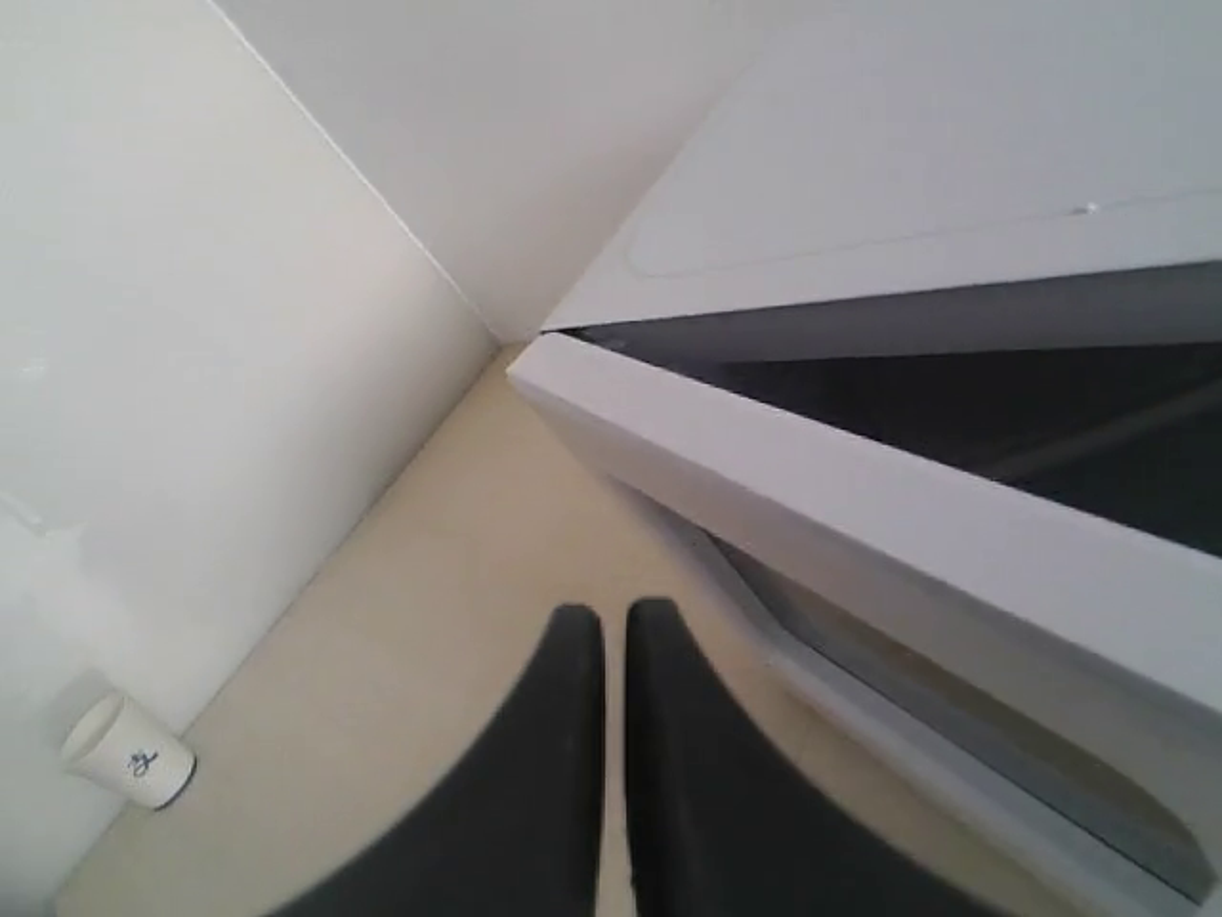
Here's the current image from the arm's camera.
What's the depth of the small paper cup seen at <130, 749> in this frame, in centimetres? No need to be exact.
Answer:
Its depth is about 77cm.
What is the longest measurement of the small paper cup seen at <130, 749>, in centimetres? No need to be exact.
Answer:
Approximately 10cm.
